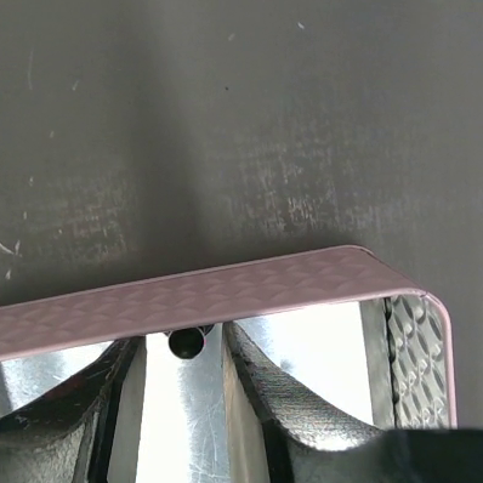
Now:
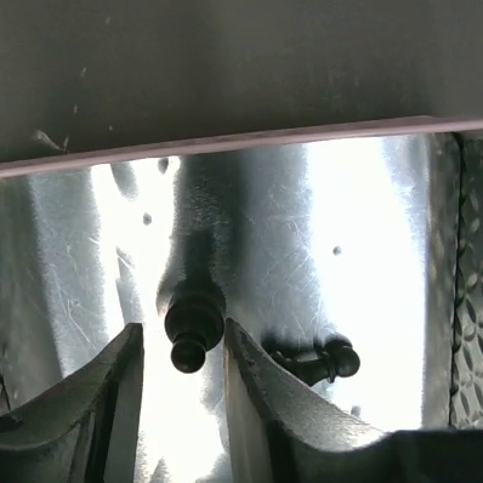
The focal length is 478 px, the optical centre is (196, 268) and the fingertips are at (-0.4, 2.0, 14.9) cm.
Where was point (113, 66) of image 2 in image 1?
[59, 175]
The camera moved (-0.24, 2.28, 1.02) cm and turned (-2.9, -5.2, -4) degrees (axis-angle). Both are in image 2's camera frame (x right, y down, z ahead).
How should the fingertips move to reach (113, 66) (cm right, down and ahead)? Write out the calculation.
Same point in image 1: (59, 175)
Lens distortion: small
Without the rotation = (59, 175) rotated by (2.9, 5.2, 4) degrees = (111, 144)
Parallax in y = 144 - 66 = 78 px
Pixels from centre = 144 - 268 = -124 px
Depth = (focal length × move down - pixels from centre × move ahead) / parallax = (478 × 2.28 - (-124) × 1.02) / 78 = (1089.84 - (-126.48)) / 78 = 1216.32 / 78 = 15.6 cm
Right of the camera = (x - centre x) × depth / focal length = (113 - 196) × 15.6 / 478 = -2.7 cm
Down from the camera = (y - centre y) × depth / focal length = (66 - 268) × 15.6 / 478 = -6.6 cm
From the fingertips = (right, down, depth) - fingertips = (-2.7, -6.6, 15.6) - (-0.4, 2.0, 14.9) = (-2.3, -8.6, 0.7) cm
Would the fingertips close on that exact spot? no
